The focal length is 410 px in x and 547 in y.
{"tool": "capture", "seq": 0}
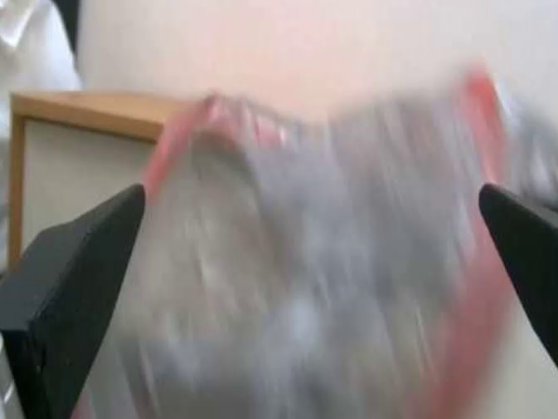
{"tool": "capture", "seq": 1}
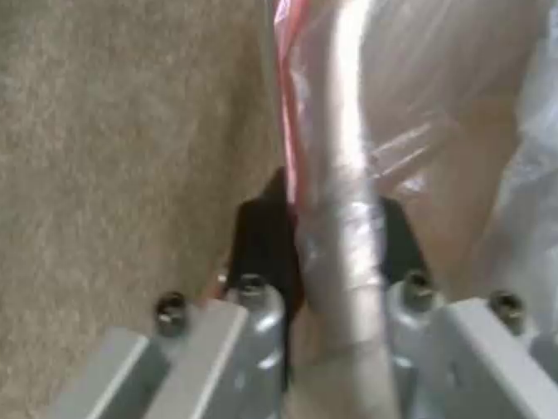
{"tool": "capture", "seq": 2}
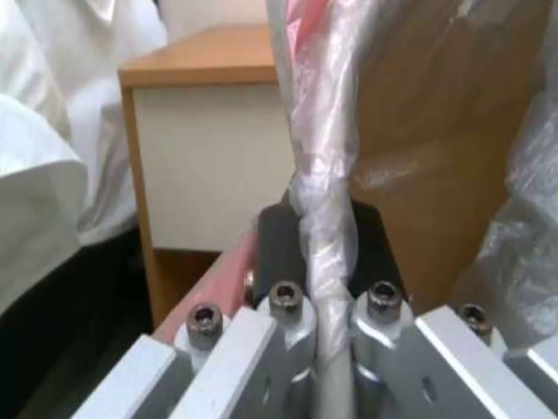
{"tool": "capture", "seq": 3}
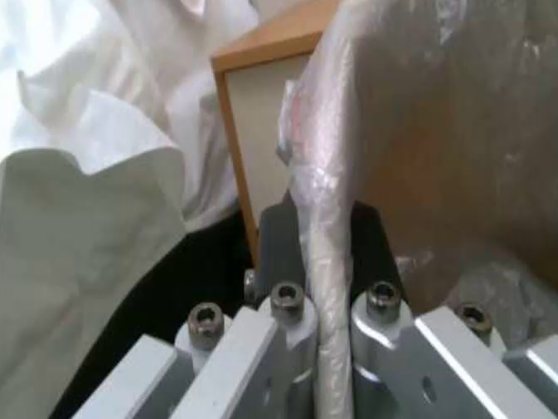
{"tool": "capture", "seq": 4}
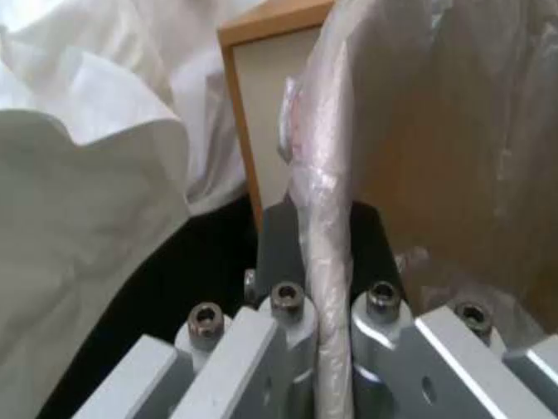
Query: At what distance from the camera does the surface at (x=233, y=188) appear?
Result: The surface at (x=233, y=188) is at a depth of 53.1 cm.
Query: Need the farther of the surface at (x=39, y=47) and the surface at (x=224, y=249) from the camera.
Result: Of the surface at (x=39, y=47) and the surface at (x=224, y=249), the more distant from the viewpoint is the surface at (x=224, y=249).
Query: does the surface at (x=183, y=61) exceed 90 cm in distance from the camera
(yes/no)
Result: no
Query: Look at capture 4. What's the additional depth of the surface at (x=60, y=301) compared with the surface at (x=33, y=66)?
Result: The camera's distance to the surface at (x=60, y=301) is greater than its distance to the surface at (x=33, y=66) by 11.1 cm.
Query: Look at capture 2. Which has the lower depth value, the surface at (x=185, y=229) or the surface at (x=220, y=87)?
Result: Of the surface at (x=220, y=87) and the surface at (x=185, y=229), the one nearer the lens is the surface at (x=220, y=87).
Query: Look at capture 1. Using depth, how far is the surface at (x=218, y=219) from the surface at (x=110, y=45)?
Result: Taking depth into account, the surface at (x=218, y=219) and the surface at (x=110, y=45) are 15.5 cm apart.
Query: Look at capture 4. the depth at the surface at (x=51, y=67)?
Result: Looking through the camera, the surface at (x=51, y=67) is about 19.1 cm away.
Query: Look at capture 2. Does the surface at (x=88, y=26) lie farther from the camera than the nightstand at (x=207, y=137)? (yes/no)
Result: yes
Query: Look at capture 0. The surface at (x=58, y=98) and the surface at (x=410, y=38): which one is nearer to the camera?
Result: In the depth comparison of the surface at (x=58, y=98) and the surface at (x=410, y=38), the closer one is the surface at (x=58, y=98).
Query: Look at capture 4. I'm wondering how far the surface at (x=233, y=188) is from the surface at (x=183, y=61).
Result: The surface at (x=233, y=188) lies at a distance from the surface at (x=183, y=61) of about 13.6 cm.
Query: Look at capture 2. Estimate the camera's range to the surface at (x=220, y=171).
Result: Relative to the camera, the surface at (x=220, y=171) sits at a depth of 43.7 cm.
